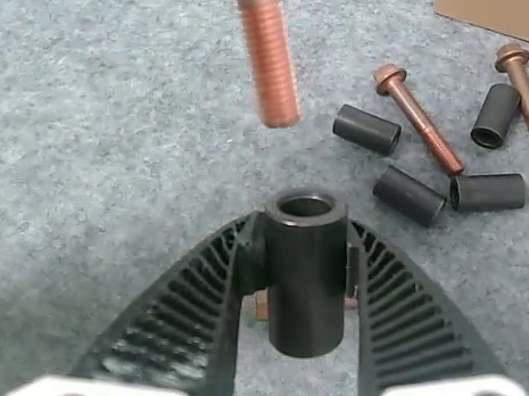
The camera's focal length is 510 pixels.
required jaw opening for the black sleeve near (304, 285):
20 millimetres.
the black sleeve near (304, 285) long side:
43 millimetres.
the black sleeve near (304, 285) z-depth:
123 millimetres.
